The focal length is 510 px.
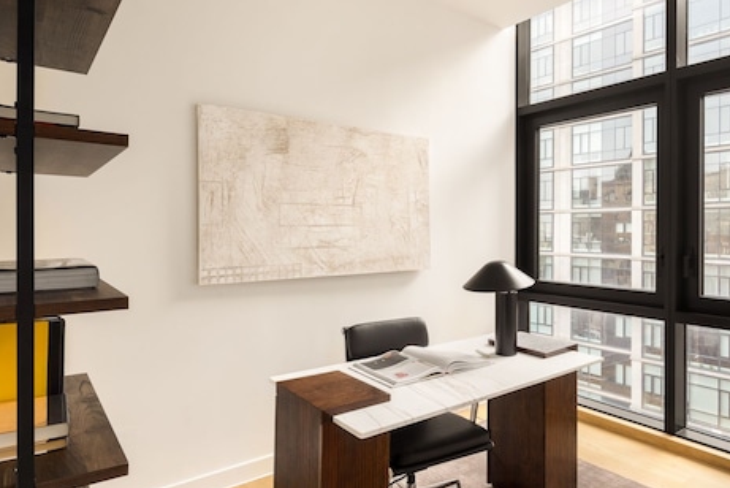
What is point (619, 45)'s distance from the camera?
11.0 feet

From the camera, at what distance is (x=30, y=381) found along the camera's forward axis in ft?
3.12

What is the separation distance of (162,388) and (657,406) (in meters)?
2.93

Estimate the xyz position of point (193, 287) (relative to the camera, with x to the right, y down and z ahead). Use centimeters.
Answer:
(-83, 22, 261)

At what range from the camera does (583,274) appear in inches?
141

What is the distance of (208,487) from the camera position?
264 centimetres

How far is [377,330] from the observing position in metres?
2.49

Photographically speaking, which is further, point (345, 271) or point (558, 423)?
point (345, 271)

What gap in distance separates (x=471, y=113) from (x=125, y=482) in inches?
119

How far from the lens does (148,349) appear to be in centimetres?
250

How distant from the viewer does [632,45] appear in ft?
10.7

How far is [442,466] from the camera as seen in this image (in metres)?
2.83

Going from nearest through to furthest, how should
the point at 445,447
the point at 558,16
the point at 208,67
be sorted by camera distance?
the point at 445,447 → the point at 208,67 → the point at 558,16

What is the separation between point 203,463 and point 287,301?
2.98 feet

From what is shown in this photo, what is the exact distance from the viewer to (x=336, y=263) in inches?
118

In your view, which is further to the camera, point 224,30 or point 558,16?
point 558,16

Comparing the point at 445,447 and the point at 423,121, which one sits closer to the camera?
the point at 445,447

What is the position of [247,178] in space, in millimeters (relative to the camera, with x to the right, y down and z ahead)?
(-583, -330, 2693)

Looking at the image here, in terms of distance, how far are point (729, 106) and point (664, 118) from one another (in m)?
0.34

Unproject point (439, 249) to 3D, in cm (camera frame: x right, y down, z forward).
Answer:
(52, 4, 352)

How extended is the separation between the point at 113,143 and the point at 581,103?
323 centimetres

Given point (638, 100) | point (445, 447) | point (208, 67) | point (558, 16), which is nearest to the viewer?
point (445, 447)

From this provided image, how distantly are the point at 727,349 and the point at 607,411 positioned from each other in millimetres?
899
